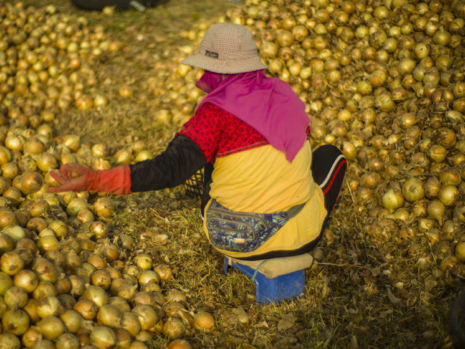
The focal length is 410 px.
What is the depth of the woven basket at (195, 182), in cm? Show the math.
Endpoints: (202, 168), (199, 197)
Actual size ~ 24.6 cm
Apparent size = sqrt((202 - 199)**2 + (197 - 168)**2) = 29 px
Distance from the camera = focal length * actual size / apparent size = 410 * 24.6 / 29 = 347.8 cm
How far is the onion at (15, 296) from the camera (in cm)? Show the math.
Endpoints: (3, 297), (28, 297)
Actual size ~ 11.9 cm
Apparent size = 28 - 3 = 25 px
Distance from the camera = focal length * actual size / apparent size = 410 * 11.9 / 25 = 195.2 cm
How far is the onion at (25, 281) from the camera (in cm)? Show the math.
Endpoints: (15, 274), (36, 286)
Actual size ~ 12.5 cm
Apparent size = sqrt((36 - 15)**2 + (286 - 274)**2) = 24 px
Distance from the camera = focal length * actual size / apparent size = 410 * 12.5 / 24 = 213.5 cm
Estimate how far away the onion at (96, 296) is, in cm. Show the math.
Endpoints: (85, 289), (107, 301)
Actual size ~ 13.7 cm
Apparent size = sqrt((107 - 85)**2 + (301 - 289)**2) = 25 px
Distance from the camera = focal length * actual size / apparent size = 410 * 13.7 / 25 = 224.7 cm
